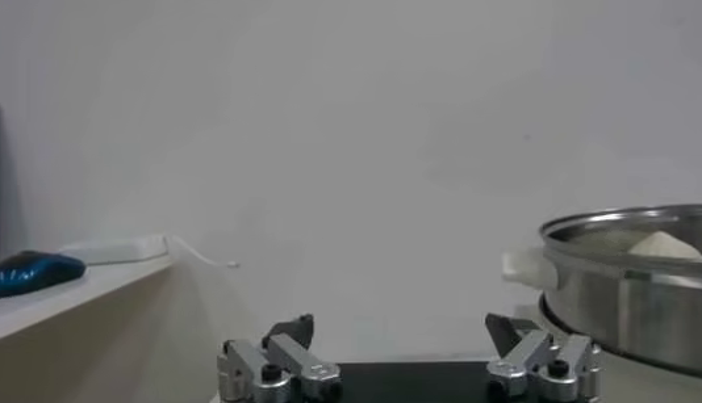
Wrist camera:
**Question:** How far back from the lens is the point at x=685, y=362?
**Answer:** The point at x=685, y=362 sits about 24.5 centimetres away.

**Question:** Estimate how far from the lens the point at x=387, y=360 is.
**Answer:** About 65.5 centimetres from the camera.

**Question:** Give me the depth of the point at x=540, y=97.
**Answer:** About 61.0 centimetres from the camera.

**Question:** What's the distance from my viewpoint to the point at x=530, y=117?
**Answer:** It's roughly 61.3 centimetres from the lens.

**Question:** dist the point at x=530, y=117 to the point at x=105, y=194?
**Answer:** Somewhere around 64.1 centimetres.

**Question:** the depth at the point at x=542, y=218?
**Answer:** I'd estimate 62.1 centimetres.

